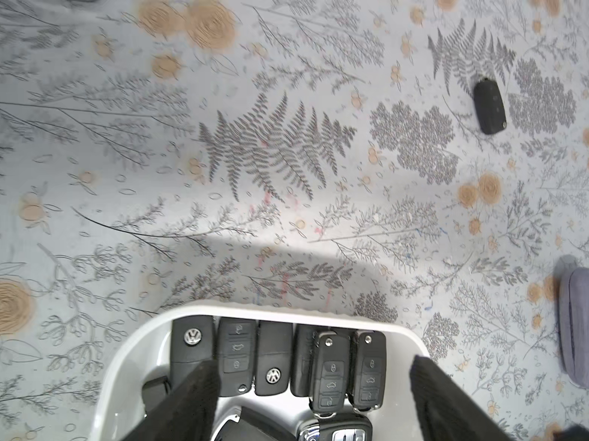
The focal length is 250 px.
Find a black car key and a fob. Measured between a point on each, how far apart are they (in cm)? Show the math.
Black car key: pixel (237, 331), depth ≈ 21.6 cm
Fob: pixel (275, 332), depth ≈ 22.7 cm
Gap in the image plane ≈ 3.1 cm
Depth gap = 22.7 - 21.6 = 1.1 cm
Distance = √(gap in the image plane² + depth gap²) = √(3.1² + 1.1²) = 3.3 cm
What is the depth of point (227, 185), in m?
0.232
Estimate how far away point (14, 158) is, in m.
0.185
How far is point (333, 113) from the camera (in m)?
0.267
